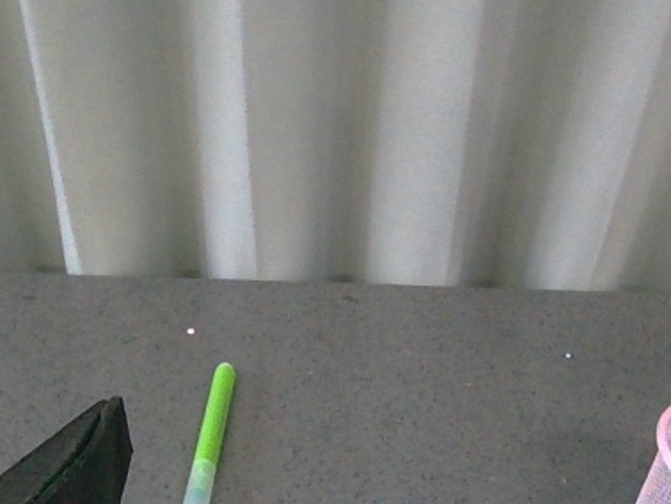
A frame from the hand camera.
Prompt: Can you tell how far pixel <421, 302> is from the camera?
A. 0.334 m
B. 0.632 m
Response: B

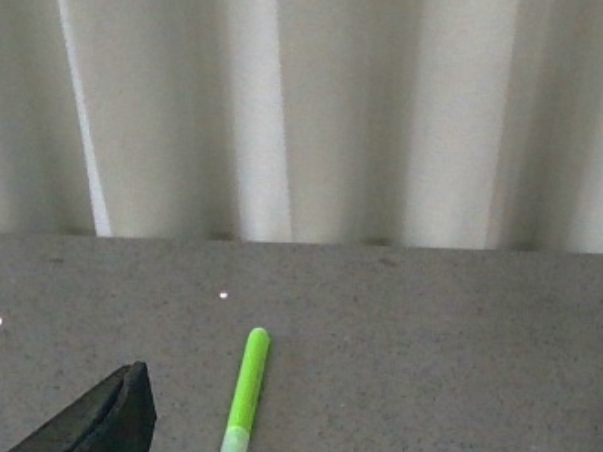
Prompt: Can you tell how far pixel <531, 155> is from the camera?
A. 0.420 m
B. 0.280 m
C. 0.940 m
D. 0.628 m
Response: D

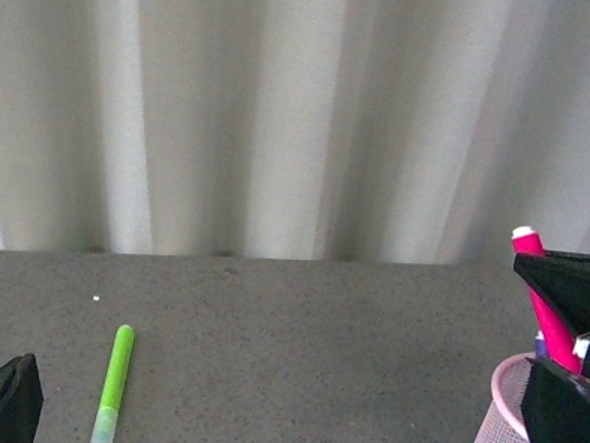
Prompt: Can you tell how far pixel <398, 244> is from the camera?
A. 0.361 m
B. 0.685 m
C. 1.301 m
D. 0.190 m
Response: B

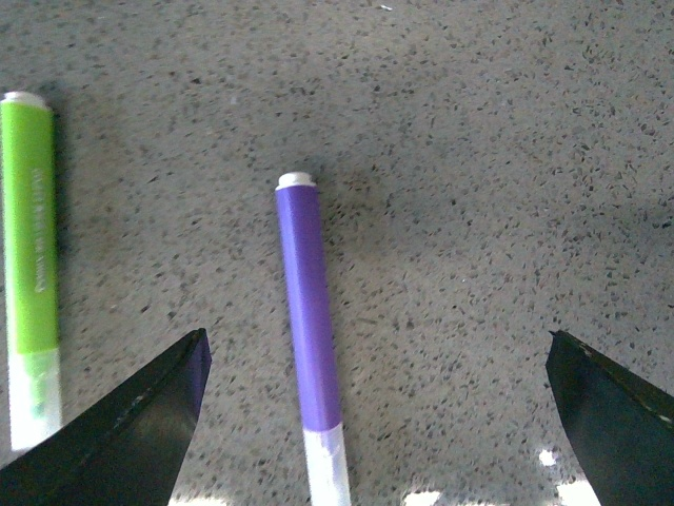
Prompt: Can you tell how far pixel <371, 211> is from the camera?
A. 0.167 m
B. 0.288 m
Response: A

